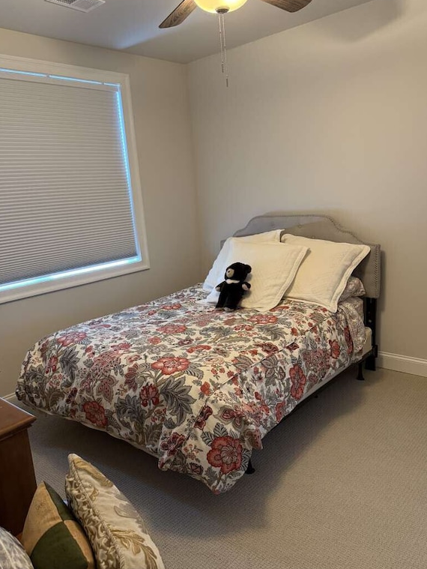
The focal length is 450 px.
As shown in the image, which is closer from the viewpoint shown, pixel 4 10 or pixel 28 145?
pixel 4 10

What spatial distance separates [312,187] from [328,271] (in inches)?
32.5

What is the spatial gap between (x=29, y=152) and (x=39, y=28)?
798 mm

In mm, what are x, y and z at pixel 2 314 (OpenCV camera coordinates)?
(-1448, 206, 3105)

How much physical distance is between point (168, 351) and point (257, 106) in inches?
93.5

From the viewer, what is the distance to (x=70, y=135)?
3.40 metres

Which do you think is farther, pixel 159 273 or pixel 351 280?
pixel 159 273

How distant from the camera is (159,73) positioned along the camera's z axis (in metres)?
3.95

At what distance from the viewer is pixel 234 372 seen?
6.94ft

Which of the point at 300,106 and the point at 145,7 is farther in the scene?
the point at 300,106

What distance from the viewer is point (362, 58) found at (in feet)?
10.2

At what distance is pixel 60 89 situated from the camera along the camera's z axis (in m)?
3.31

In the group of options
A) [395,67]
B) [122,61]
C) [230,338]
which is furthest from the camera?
[122,61]

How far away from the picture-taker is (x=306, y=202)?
11.8 ft

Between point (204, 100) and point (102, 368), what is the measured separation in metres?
2.79

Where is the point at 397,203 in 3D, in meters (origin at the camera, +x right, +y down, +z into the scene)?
(1.27, -0.56, 3.15)

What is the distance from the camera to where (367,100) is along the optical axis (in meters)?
3.15

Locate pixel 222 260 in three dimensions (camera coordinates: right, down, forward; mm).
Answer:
(66, -184, 3489)

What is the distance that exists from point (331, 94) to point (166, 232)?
1778 millimetres

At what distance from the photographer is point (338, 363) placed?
9.18 ft

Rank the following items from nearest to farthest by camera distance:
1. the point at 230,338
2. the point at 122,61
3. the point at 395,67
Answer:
the point at 230,338 → the point at 395,67 → the point at 122,61

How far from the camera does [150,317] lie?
2960 mm

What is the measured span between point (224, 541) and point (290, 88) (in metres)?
3.10
